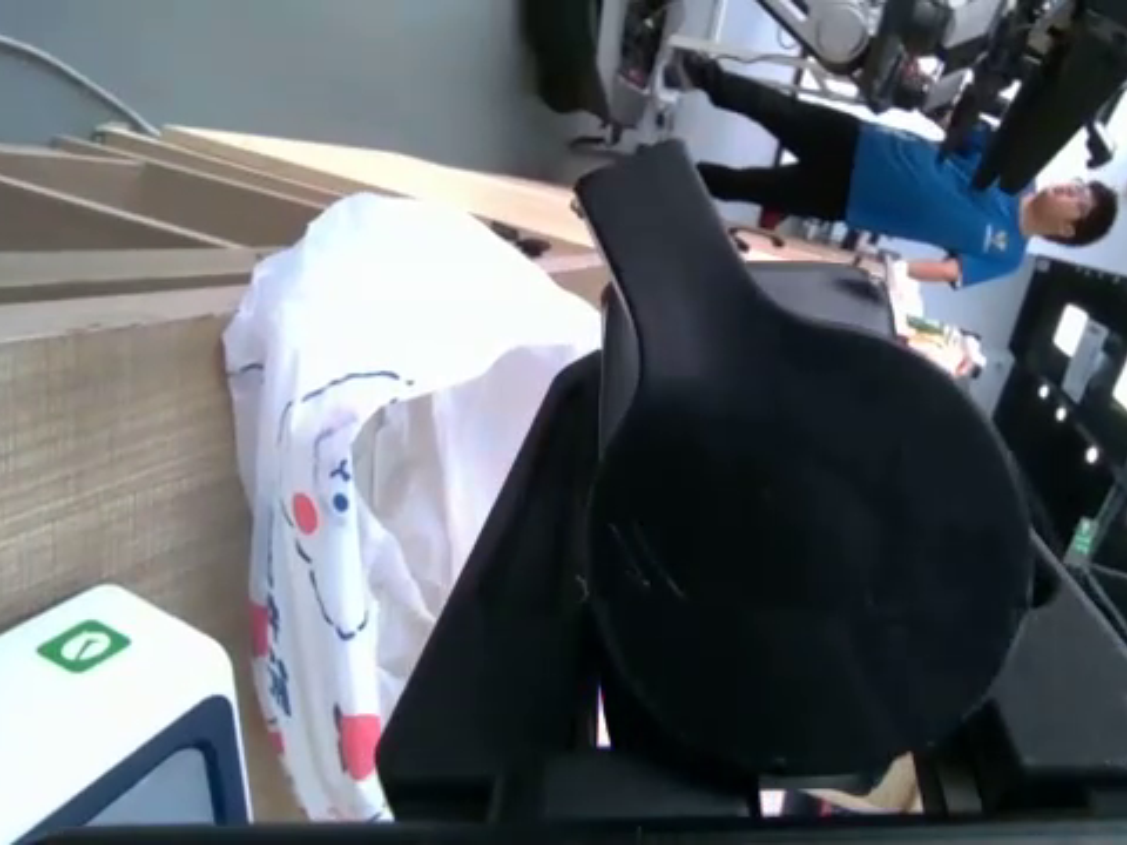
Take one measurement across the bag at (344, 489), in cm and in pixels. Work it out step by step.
True span ≈ 22.0 cm
Edges: (257, 686), (467, 214)
Apparent span = √((467 - 257)² + (686 - 214)²) = 517 px
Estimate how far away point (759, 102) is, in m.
2.69
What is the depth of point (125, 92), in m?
0.93
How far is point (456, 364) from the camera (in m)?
0.27
